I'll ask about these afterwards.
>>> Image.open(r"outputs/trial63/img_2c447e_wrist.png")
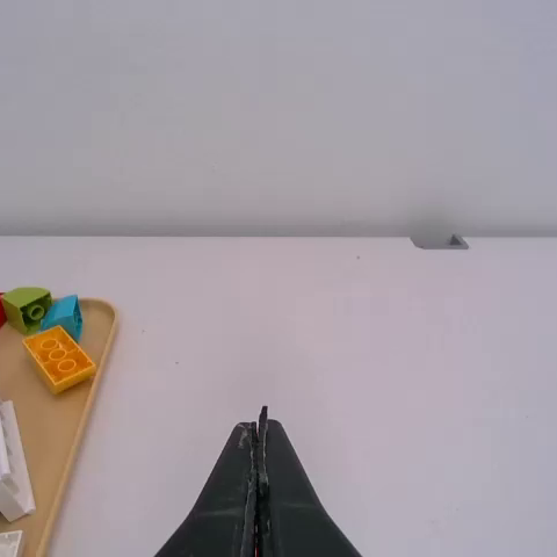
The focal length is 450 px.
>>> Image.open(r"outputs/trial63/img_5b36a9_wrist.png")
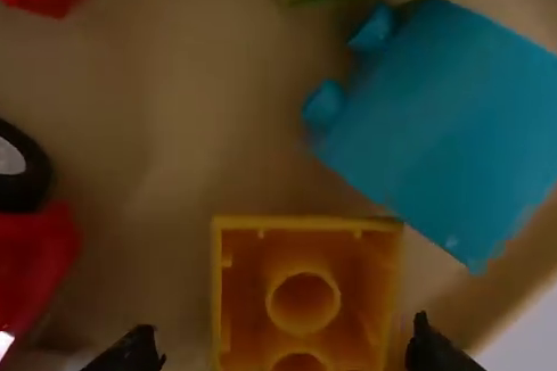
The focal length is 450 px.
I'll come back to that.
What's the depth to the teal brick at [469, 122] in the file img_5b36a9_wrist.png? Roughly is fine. Approx. 7cm.
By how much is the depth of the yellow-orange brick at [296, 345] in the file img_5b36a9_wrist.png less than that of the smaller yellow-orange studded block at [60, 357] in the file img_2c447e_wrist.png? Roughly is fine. 27cm.
